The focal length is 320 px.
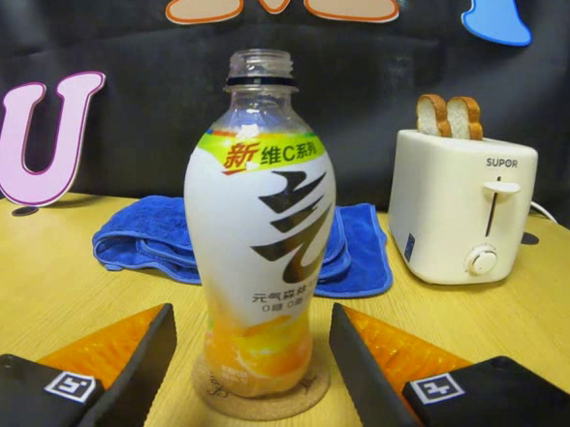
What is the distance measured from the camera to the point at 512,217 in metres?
0.239

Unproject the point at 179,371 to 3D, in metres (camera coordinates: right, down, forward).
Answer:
(-0.066, 0.122, 0.176)

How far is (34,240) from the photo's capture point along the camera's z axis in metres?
0.328

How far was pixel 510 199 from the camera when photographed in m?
0.234

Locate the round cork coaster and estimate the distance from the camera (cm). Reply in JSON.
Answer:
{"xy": [262, 400], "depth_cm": 14.8}

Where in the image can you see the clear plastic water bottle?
[260, 229]

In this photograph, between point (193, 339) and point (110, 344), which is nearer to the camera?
point (110, 344)

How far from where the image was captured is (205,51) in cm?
41.6

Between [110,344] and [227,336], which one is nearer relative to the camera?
[110,344]

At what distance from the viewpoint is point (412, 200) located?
323 mm

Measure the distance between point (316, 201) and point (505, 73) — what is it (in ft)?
1.764

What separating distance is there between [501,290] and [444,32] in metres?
0.433

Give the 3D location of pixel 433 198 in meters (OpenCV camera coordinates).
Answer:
(0.137, -0.012, 0.266)

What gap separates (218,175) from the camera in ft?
0.311

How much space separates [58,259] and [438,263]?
41.2 centimetres

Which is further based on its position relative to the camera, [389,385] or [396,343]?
[396,343]

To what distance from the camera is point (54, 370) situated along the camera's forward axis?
6.7 cm

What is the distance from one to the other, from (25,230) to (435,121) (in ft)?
1.889

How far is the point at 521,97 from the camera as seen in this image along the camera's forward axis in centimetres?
39.8
